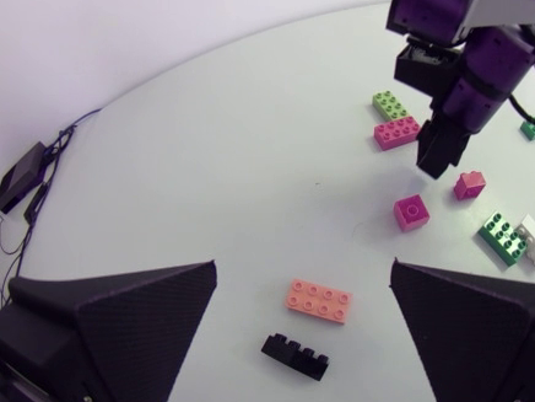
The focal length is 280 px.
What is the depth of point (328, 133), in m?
0.40
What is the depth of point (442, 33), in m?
0.16
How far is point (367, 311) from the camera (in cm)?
26.8
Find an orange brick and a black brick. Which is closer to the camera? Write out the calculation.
Orange brick: pixel (317, 301), depth ≈ 26.3 cm
Black brick: pixel (296, 357), depth ≈ 22.8 cm
Compare the depths: 22.8 < 26.3
Answer: black brick
